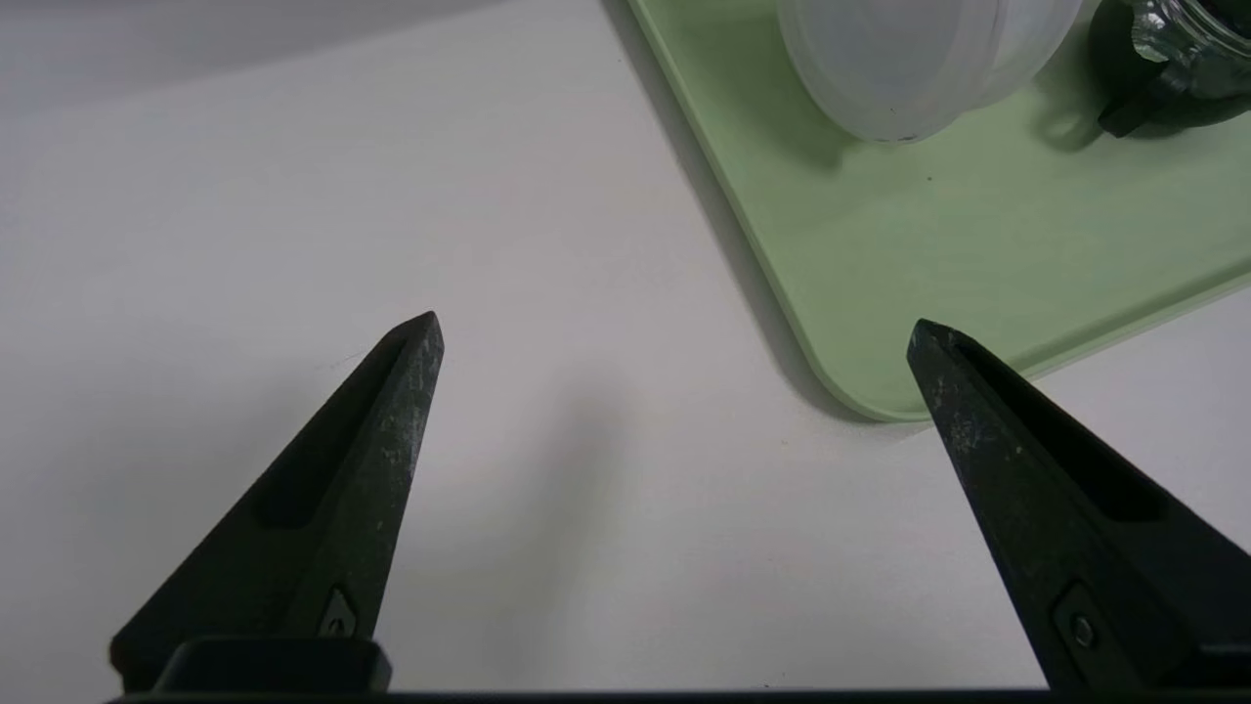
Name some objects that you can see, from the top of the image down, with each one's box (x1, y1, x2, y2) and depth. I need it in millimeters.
- green tray: [633, 0, 1251, 420], 253 mm
- dark glass jar: [1088, 0, 1251, 137], 238 mm
- clear plastic container: [777, 0, 1082, 143], 220 mm

